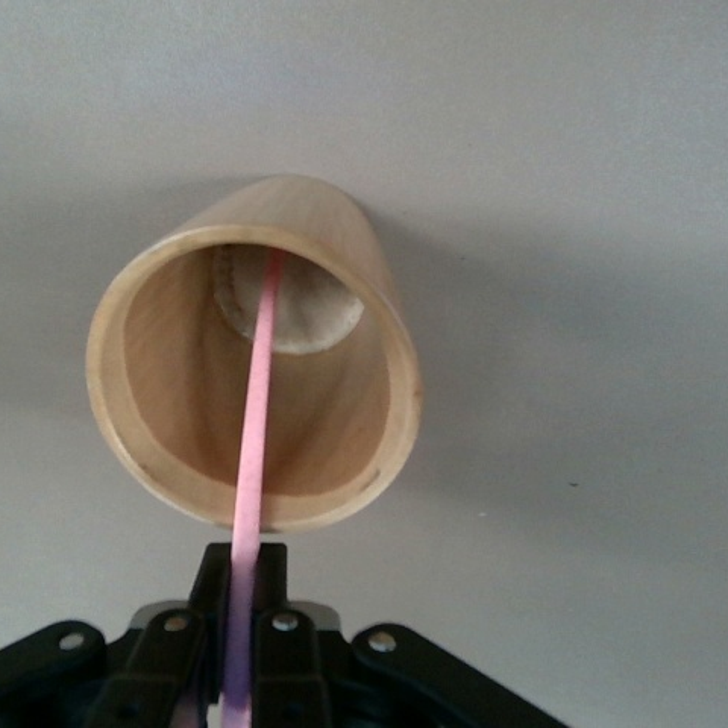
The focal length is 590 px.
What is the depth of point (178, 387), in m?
0.191
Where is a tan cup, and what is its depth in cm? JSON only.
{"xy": [173, 319], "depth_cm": 19.8}
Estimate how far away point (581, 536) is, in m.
0.304
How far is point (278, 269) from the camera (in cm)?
23.5
